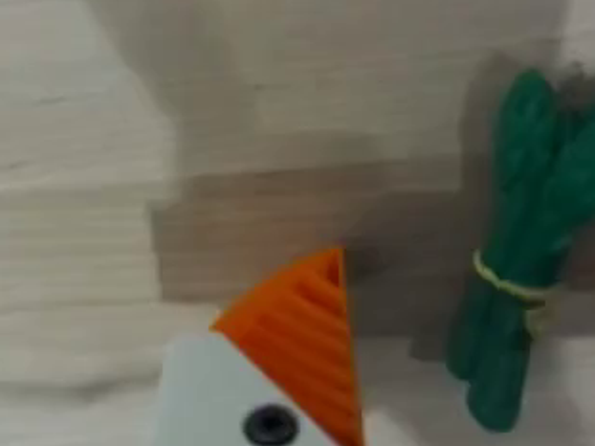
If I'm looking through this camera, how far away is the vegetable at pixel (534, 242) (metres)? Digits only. 0.164
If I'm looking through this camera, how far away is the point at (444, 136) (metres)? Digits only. 0.167
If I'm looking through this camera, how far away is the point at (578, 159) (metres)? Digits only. 0.154
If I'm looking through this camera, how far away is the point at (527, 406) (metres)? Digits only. 0.210
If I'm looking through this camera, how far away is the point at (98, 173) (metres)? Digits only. 0.167
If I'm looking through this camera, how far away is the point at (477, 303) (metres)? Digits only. 0.180
